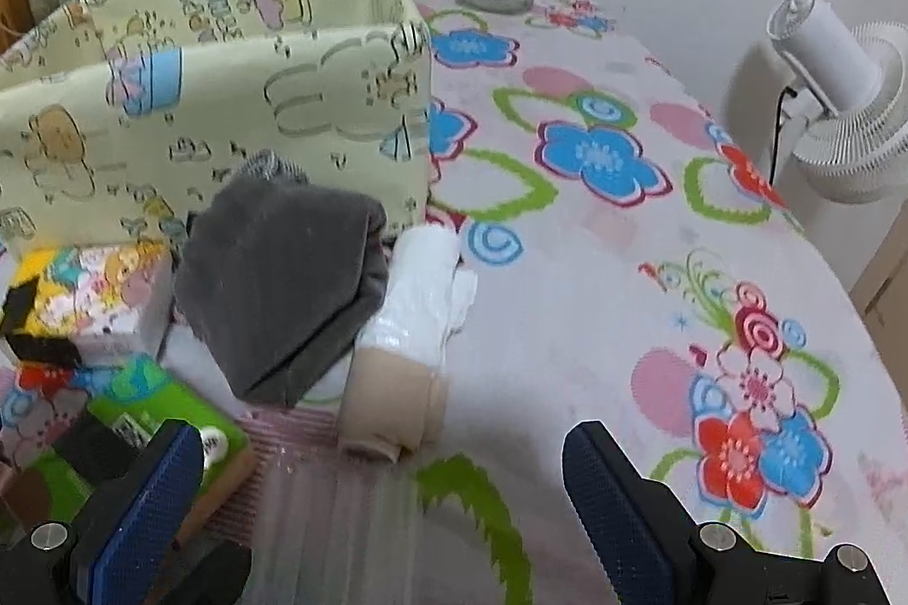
Considering only the image's vertical axis, the way the yellow birthday-print storage box at pixel (122, 112) lies from the dark grey cloth at pixel (279, 285) is up.
Left/right direction to push the yellow birthday-print storage box at pixel (122, 112) to the dark grey cloth at pixel (279, 285): right.
